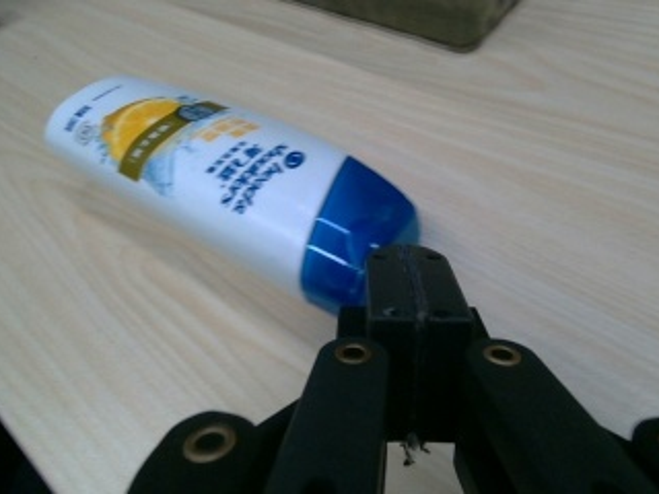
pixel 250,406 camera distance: 14.7 cm
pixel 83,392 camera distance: 16.2 cm
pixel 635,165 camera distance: 16.7 cm
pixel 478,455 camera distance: 6.4 cm
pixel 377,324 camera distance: 7.4 cm
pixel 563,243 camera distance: 15.5 cm
